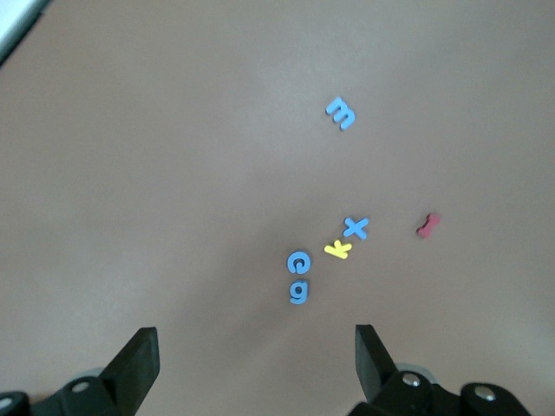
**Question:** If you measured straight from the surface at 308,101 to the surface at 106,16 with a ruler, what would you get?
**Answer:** 277 millimetres.

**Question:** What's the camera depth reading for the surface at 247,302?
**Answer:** 484 millimetres.

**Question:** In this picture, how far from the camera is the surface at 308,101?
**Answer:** 435 millimetres.

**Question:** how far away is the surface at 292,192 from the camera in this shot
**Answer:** 456 millimetres.

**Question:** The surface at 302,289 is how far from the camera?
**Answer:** 475 millimetres.

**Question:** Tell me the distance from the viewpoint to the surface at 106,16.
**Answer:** 420 millimetres.

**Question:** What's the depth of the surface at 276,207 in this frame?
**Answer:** 460 millimetres.

